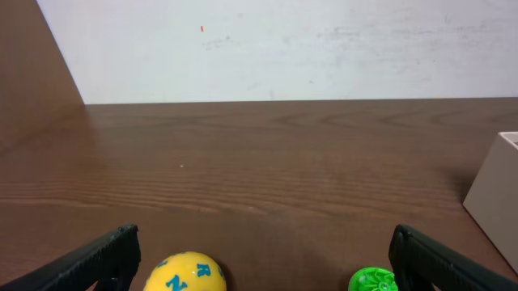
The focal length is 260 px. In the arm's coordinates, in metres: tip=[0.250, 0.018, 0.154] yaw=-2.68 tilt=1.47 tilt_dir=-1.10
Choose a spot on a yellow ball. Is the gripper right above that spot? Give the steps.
Yellow ball: pixel (188, 272)
Where the gripper would land: below the picture
Offset right in the picture ≈ -0.060 m
Offset up in the picture ≈ 0.055 m
Picture right, in the arm's axes = (cos(yaw), sin(yaw)) = (cos(-2.68), sin(-2.68)) = (-0.895, -0.445)
Picture up, in the arm's axes = (-sin(yaw), cos(yaw)) = (0.445, -0.895)
Move = offset right * picture right + offset up * picture up = -0.060 * (-0.895, -0.445) + 0.055 * (0.445, -0.895) = (0.078, -0.023) m
New position = tip + move = (0.250, 0.018) + (0.078, -0.023) = (0.328, -0.005) m
Length of the move = sqrt(0.078^2 + (-0.023)^2) = 0.081 m
Lined up (within 0.02 m)? 0.081 >= 0.02, so no
